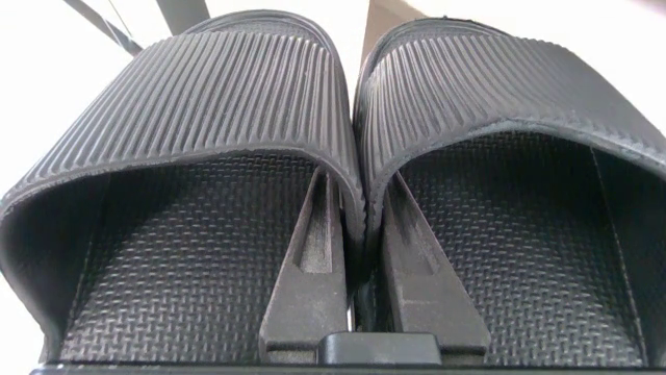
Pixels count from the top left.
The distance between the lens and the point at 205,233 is 11.4 centimetres.
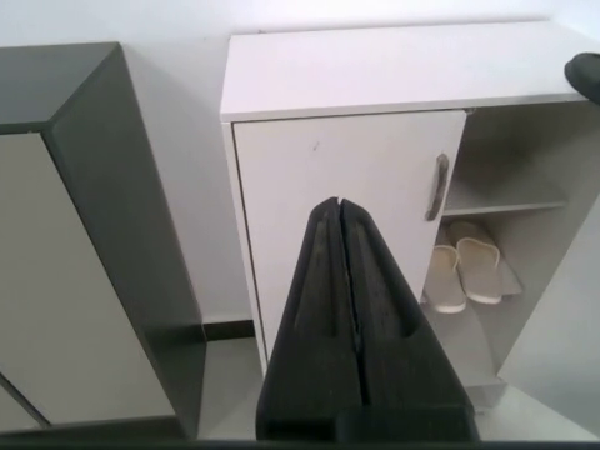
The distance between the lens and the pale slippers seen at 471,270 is 71.2 centimetres.
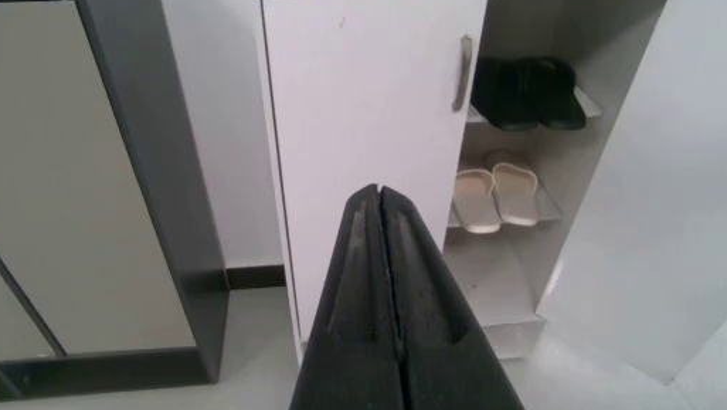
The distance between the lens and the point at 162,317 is 72.6 centimetres.
